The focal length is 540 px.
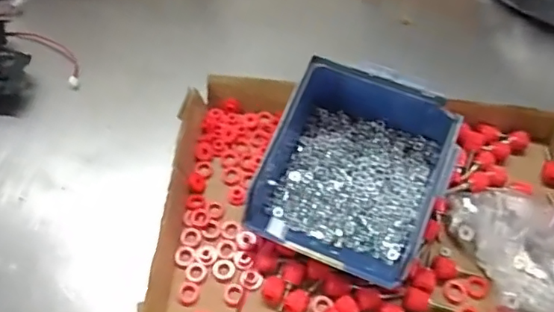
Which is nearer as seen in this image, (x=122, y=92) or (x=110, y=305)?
(x=110, y=305)

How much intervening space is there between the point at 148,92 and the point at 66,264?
0.195 m

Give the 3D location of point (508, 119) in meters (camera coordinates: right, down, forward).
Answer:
(0.191, -0.031, 0.446)

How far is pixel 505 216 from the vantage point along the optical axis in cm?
42.1

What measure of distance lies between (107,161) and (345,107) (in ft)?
0.708

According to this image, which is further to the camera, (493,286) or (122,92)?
(122,92)

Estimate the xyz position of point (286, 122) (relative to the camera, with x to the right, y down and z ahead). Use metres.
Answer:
(0.007, -0.025, 0.394)

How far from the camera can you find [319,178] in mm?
431

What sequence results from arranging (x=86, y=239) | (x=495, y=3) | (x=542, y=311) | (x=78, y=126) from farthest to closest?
(x=495, y=3) → (x=78, y=126) → (x=86, y=239) → (x=542, y=311)

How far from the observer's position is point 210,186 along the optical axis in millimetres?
443

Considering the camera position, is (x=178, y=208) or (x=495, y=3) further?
(x=495, y=3)

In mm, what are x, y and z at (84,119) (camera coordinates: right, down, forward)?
(-177, -34, 497)

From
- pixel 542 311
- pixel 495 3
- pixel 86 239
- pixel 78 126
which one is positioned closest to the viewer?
pixel 542 311

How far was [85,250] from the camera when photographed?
0.425 metres

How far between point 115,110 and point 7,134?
9.5 centimetres

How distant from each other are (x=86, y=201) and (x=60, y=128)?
0.079m

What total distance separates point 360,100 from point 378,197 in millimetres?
83

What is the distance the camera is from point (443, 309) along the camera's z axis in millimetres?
391

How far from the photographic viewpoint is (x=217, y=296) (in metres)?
0.392

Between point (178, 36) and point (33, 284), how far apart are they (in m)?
0.298

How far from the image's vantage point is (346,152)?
1.445ft

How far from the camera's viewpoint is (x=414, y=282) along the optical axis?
391 millimetres

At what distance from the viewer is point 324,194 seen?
0.423m
